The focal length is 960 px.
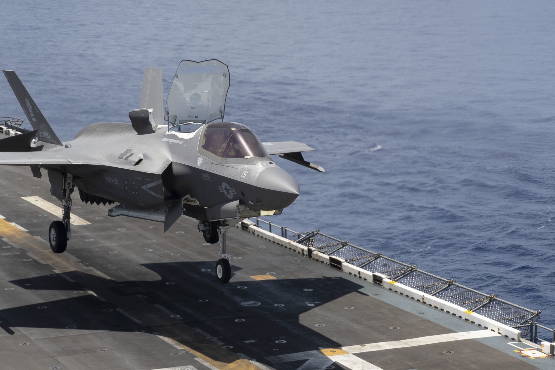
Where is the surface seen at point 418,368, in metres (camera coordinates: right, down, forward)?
(3.67, 4.80, 25.24)

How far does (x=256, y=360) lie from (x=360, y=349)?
3.02 m

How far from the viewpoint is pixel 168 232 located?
3775 centimetres

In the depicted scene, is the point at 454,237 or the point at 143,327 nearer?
the point at 143,327

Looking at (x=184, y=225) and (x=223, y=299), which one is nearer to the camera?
(x=223, y=299)

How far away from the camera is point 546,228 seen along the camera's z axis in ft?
197

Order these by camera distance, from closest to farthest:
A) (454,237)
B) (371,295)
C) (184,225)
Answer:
(371,295)
(184,225)
(454,237)

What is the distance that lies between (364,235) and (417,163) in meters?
18.5

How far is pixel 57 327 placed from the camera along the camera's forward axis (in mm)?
27167

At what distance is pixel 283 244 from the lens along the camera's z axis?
3666 centimetres

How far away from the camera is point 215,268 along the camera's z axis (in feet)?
105

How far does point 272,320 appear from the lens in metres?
28.3

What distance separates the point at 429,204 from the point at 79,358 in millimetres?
43850

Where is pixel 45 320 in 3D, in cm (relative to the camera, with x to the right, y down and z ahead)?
(-679, 399, 2762)

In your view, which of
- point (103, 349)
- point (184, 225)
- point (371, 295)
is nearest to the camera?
point (103, 349)

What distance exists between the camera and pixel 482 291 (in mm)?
49447

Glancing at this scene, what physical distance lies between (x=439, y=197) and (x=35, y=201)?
33961mm

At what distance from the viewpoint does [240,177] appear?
86.3 ft

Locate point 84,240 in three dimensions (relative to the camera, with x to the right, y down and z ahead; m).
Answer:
(-7.35, 2.10, 36.07)

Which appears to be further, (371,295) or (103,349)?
(371,295)

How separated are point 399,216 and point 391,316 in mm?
34197

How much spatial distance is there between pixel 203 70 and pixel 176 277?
736cm

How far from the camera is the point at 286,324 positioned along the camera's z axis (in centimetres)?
2800
